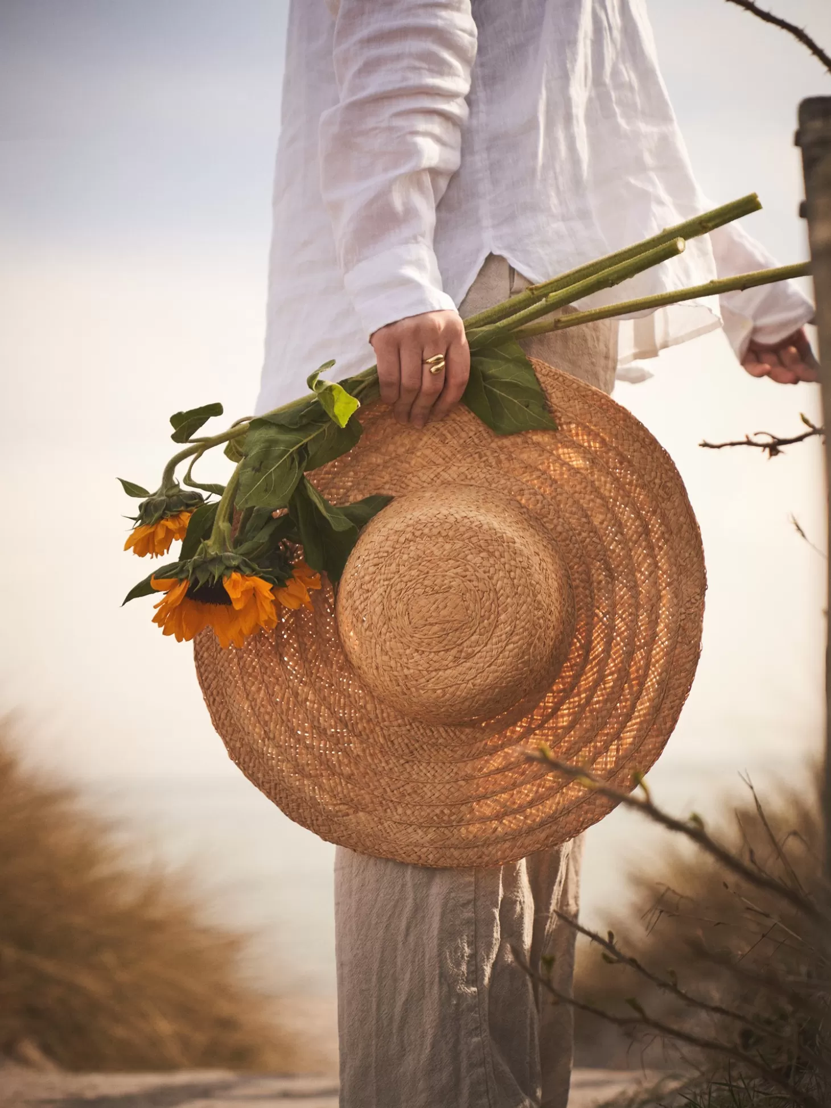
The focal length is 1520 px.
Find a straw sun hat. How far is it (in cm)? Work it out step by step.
Location: (474, 636)
Endpoints: (292, 818), (665, 454)
Size in pixels = sqrt((665 - 292)^2 + (818 - 454)^2) = 521 px
Actual size: about 43.7 cm
Distance from the camera = focal length * actual size / size in pixels = 1520 * 43.7 / 521 = 127.5 cm
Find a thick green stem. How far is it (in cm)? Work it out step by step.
Location: (621, 257)
Endpoints: (465, 321), (758, 200)
Size in pixels = sqrt((758 - 465)^2 + (321 - 200)^2) = 317 px
Actual size: about 26.5 cm
Distance from the camera = focal length * actual size / size in pixels = 1520 * 26.5 / 317 = 127.1 cm
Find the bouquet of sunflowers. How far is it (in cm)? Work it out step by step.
Location: (319, 427)
Endpoints: (125, 598), (757, 200)
Size in pixels = sqrt((757 - 125)^2 + (598 - 200)^2) = 747 px
Actual size: about 62.4 cm
Distance from the camera = focal length * actual size / size in pixels = 1520 * 62.4 / 747 = 127.0 cm
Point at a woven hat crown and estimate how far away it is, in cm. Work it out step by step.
Location: (456, 605)
Endpoints: (404, 713), (504, 494)
Size in pixels = sqrt((504 - 404)^2 + (713 - 494)^2) = 241 px
Actual size: about 19.4 cm
Distance from the camera = focal length * actual size / size in pixels = 1520 * 19.4 / 241 = 122.4 cm
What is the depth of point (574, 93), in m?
1.360
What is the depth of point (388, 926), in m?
1.306
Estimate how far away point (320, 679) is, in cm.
132.1
